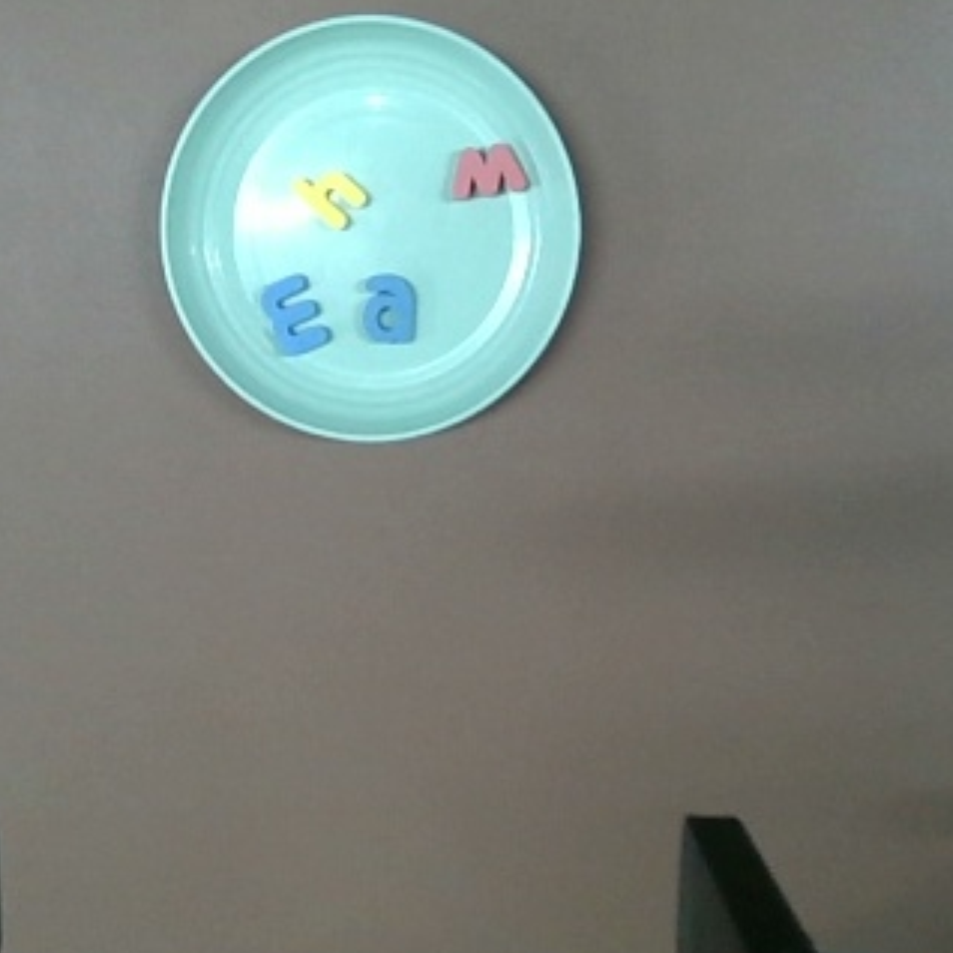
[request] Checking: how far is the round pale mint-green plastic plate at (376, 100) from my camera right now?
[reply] Around 0.559m.
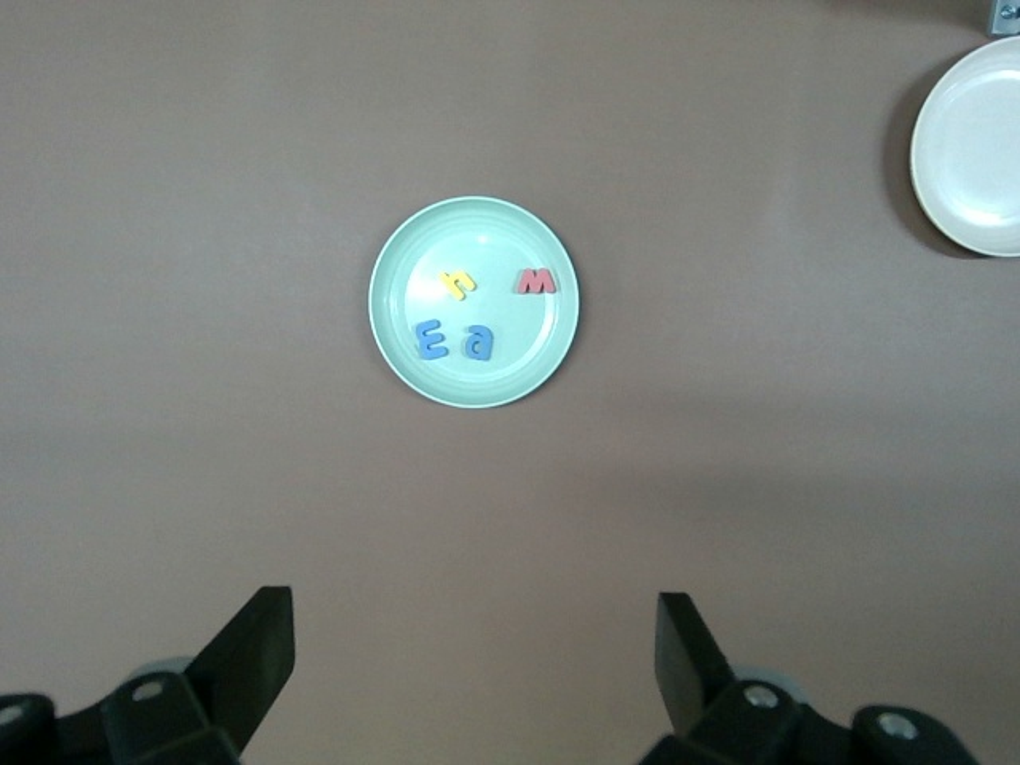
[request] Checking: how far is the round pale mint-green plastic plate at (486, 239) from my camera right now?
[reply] Around 0.600m.
